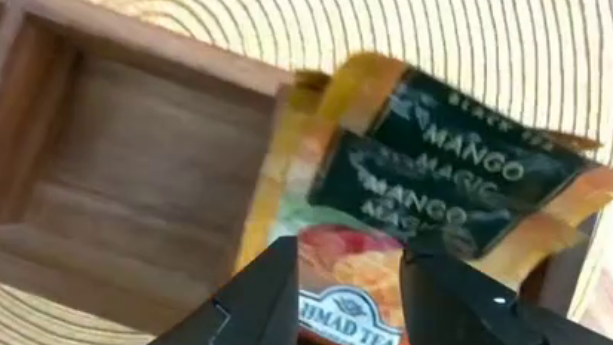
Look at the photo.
Prompt: For the orange tea packets at pixel (448, 170), what's the left/right correction for the gripper? Reply in plain English.
Response: Roughly 1.9 centimetres to the right for the orange tea packets at pixel (448, 170).

Prompt: How far past the fingertips, in the pointing direction, is the wooden tray at pixel (122, 139)? Tell me briefly.
Response: Roughly 8.3 centimetres.

Prompt: Would the gripper have to move left or right to meet the wooden tray at pixel (122, 139)? Tell me briefly.
Response: Easy: left.

